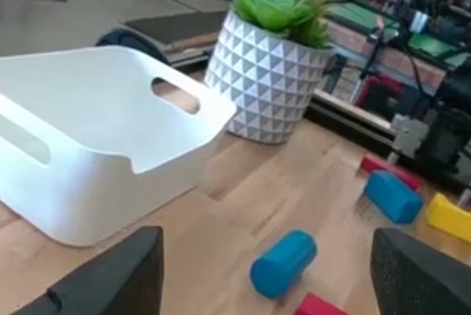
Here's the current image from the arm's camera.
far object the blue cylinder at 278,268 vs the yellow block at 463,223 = the yellow block
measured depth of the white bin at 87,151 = 0.316 meters
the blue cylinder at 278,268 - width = 0.029 meters
